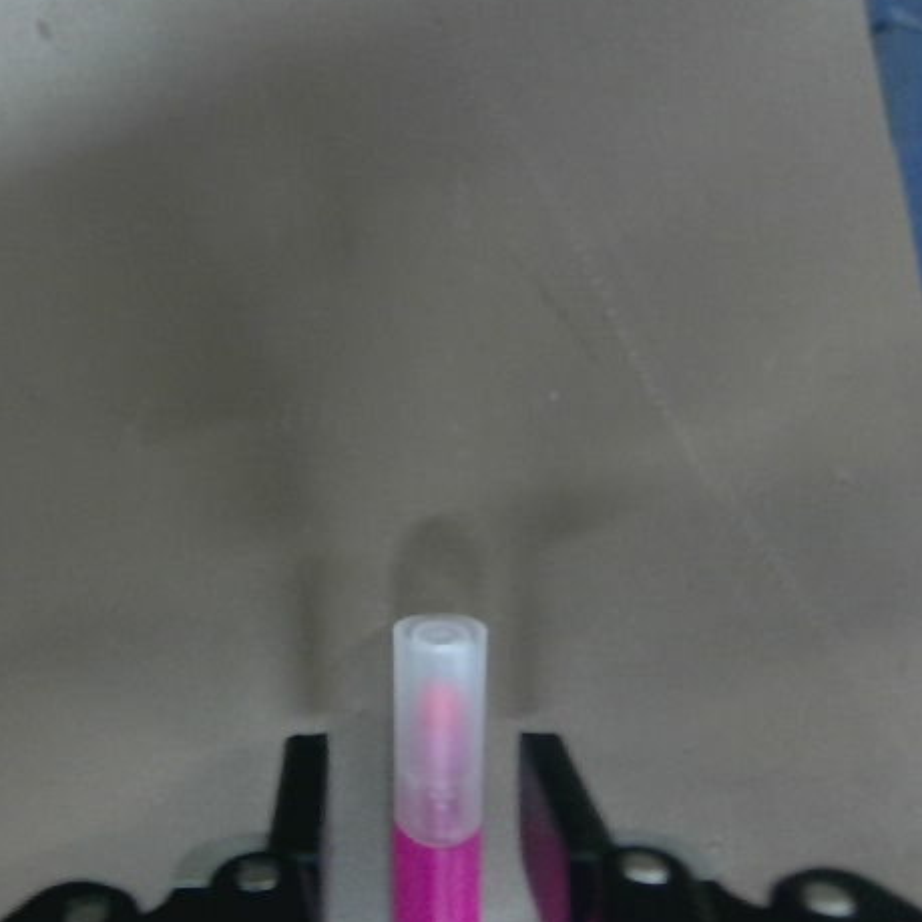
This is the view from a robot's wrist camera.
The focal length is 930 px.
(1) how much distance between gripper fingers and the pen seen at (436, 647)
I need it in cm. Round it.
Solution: 3 centimeters
